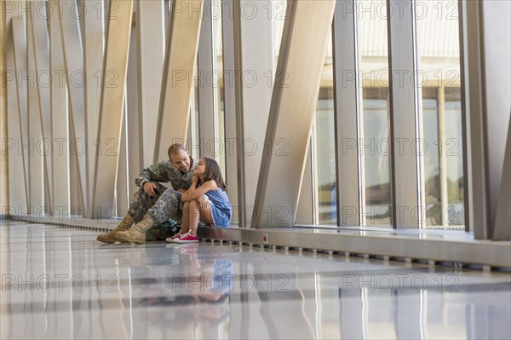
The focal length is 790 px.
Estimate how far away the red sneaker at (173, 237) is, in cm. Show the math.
Edges: (166, 241), (181, 233)
Physical size across the line of sight ~ 22.8 cm
Size in pixels = sqrt((181 - 166)**2 + (241 - 233)**2) = 17 px
Depth = focal length * physical size / size in pixels = 790 * 22.8 / 17 = 1059.5 cm
